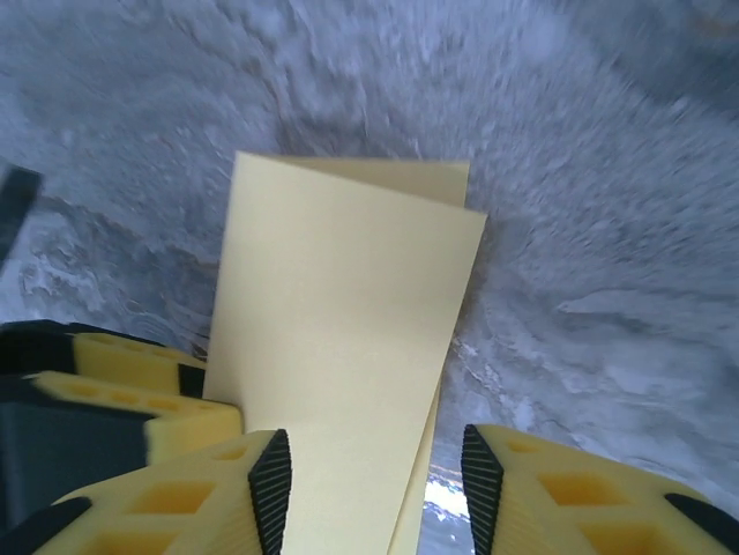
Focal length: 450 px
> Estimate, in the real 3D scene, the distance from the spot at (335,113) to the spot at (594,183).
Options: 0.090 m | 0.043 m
0.090 m
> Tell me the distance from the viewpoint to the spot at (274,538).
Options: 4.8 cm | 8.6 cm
8.6 cm
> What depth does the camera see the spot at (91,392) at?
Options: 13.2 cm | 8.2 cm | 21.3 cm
13.2 cm
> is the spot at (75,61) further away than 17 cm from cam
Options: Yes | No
Yes
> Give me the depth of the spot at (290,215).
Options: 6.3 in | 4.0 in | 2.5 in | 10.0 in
6.3 in
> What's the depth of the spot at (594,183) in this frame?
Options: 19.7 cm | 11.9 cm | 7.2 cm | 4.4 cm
11.9 cm
